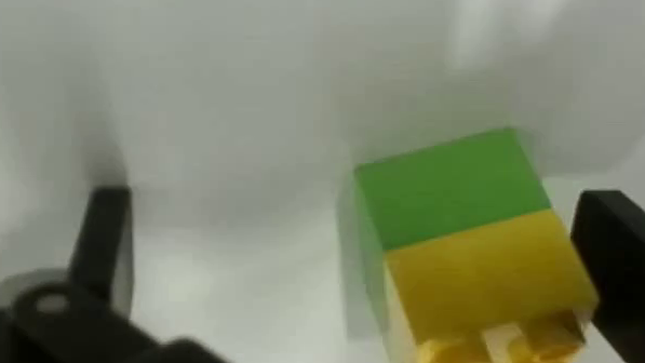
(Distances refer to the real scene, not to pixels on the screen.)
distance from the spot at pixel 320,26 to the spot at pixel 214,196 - 4.3 centimeters
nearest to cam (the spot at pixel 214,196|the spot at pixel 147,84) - the spot at pixel 147,84
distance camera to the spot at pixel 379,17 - 12.9 centimeters
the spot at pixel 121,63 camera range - 12.3 centimeters
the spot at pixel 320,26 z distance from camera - 12.7 centimeters
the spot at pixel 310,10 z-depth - 12.4 centimeters
